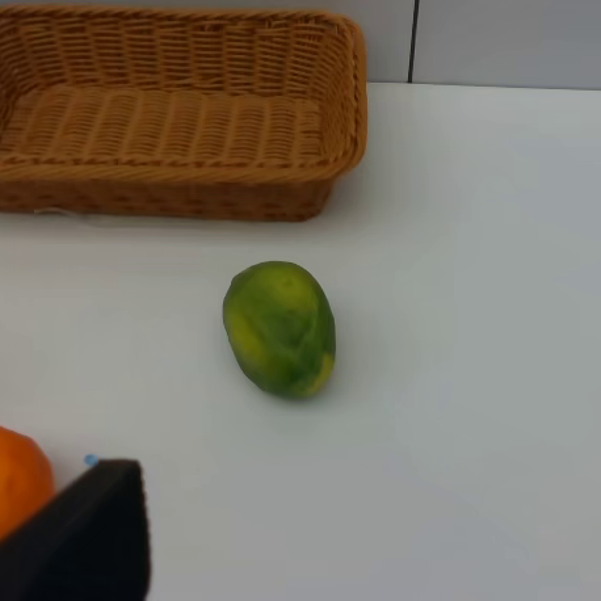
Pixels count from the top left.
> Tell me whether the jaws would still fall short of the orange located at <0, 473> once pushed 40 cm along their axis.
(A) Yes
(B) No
B
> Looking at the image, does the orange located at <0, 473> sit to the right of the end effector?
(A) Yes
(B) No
B
